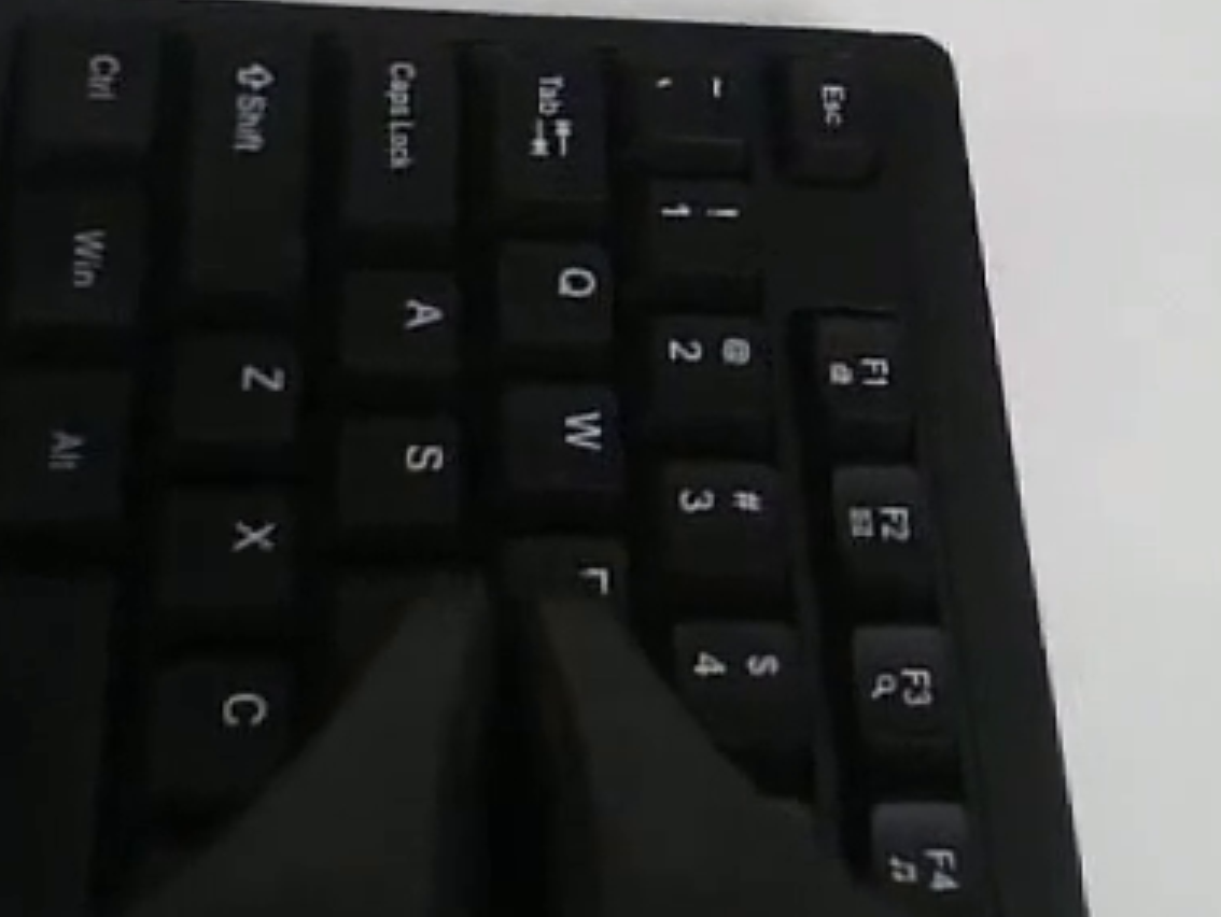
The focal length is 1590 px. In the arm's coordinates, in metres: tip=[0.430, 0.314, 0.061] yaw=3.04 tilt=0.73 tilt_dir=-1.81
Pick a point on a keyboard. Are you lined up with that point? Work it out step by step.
Keyboard: at (263, 318)
Going straight down, the gripper lands at: (408, 827)
Gap right in the image ≈ -0.020 m
Gap up in the image ≈ 0.057 m
Image right, in the arm's axes = (cos(yaw), sin(yaw)) = (cos(3.04), sin(3.04)) = (-0.995, 0.101)
Image up, in the arm's axes = (-sin(yaw), cos(yaw)) = (-0.101, -0.995)
Move = gap right × image right + gap up × image up = -0.020 × (-0.995, 0.101) + 0.057 × (-0.101, -0.995) = (0.014, -0.059) m
New position = tip + move = (0.430, 0.314) + (0.014, -0.059) = (0.444, 0.255) m
Distance to move = √(0.014² + (-0.059)²) = 0.061 m
Lined up (within 0.02 m)? 0.061 ≥ 0.02, so no
